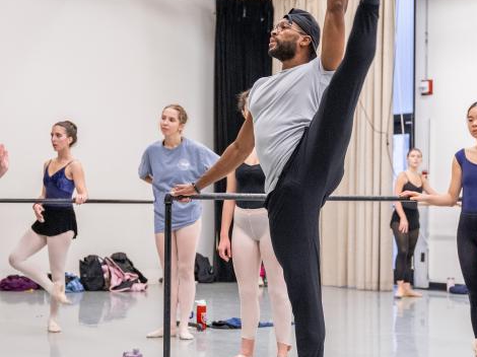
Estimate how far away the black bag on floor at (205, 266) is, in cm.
1072.7
